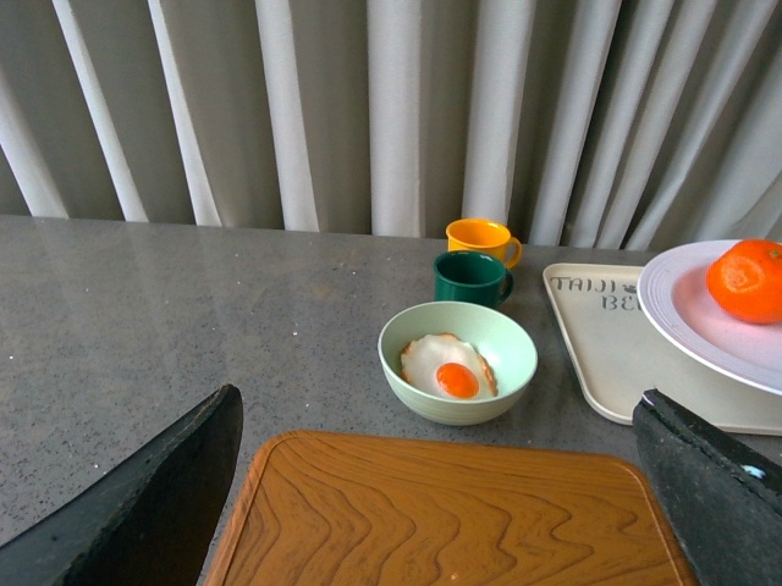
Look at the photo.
> From fingertips to the fried egg, what's the distance?
approximately 33.6 cm
> From fingertips to the wooden cutting board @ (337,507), what's the distance?
approximately 26.1 cm
> From fingertips to the bear-print serving tray @ (623,359), what's the distance?
approximately 44.5 cm
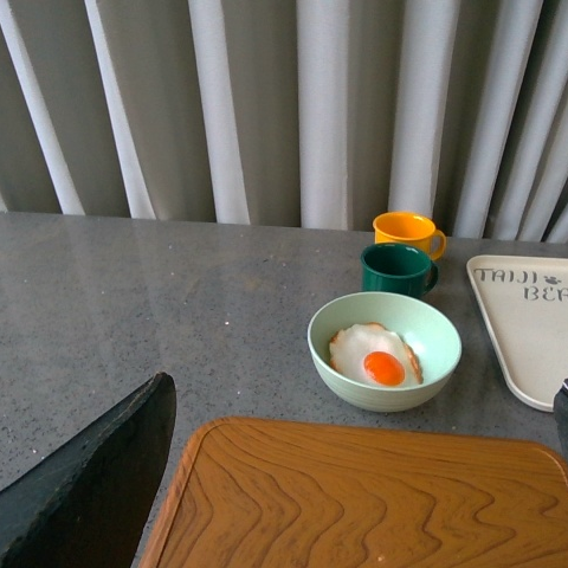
> From fingertips to the wooden cutting board @ (268,491), what's the distance?
approximately 26.1 cm
> From fingertips to the fried egg, what's the distance?
approximately 33.6 cm
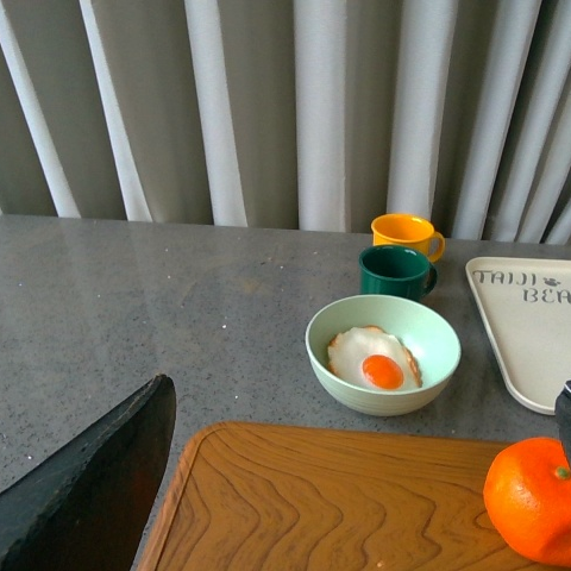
> From fingertips to the orange @ (538,508), what's the distance?
approximately 23.1 cm
> From fingertips to the wooden cutting board @ (265,496), what's the distance?
approximately 26.1 cm
